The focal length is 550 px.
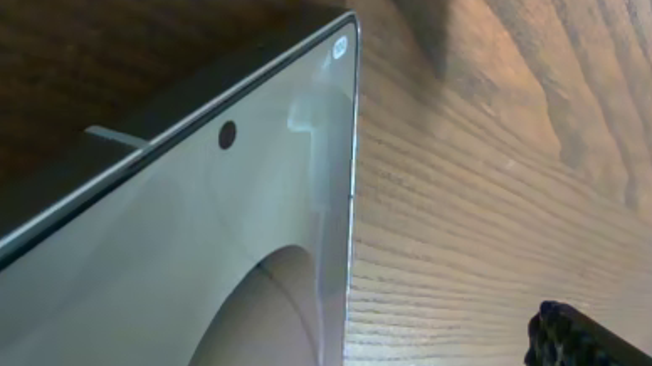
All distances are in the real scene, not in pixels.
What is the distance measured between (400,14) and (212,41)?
1.60 inches

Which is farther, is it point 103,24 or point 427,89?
point 427,89

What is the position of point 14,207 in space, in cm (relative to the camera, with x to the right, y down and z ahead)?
(-3.9, 0.3, 6.9)

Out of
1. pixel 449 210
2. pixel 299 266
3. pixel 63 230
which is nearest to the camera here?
pixel 63 230

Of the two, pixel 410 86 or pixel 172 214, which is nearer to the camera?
pixel 172 214

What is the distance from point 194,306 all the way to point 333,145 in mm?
38

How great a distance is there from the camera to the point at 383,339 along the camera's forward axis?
0.545ft

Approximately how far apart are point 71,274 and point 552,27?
12.9cm

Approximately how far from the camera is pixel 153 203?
0.247 feet

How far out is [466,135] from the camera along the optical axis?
5.53 inches

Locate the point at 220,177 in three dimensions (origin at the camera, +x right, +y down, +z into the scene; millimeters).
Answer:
(-16, -1, 83)

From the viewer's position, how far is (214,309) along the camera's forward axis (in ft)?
0.309

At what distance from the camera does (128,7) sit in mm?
73

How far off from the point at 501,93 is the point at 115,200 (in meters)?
0.105

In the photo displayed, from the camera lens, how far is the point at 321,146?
10.2 cm

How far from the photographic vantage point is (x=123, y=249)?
7.4cm

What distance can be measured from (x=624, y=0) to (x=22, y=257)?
171 mm

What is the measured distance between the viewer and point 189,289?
8.7 centimetres

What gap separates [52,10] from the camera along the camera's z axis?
6.7 cm

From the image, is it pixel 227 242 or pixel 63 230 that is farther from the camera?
pixel 227 242

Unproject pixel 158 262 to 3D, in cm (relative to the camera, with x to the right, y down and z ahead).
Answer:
(-2.4, 1.1, 8.0)

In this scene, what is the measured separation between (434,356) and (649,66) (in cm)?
13.1

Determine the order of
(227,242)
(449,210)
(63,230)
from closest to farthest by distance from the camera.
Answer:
(63,230), (227,242), (449,210)
